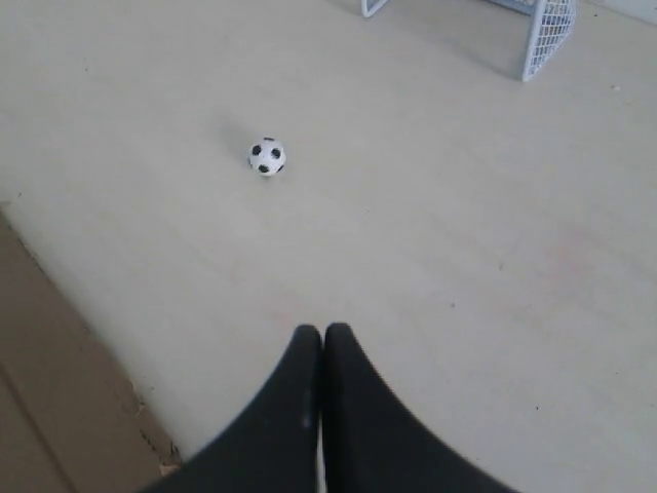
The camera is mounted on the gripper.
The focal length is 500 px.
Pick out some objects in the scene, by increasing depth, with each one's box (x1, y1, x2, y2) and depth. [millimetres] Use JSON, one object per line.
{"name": "brown cardboard box", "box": [0, 217, 180, 493], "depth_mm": 386}
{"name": "white toy soccer goal", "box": [361, 0, 577, 81], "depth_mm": 463}
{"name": "small soccer ball", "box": [248, 137, 286, 177], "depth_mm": 466}

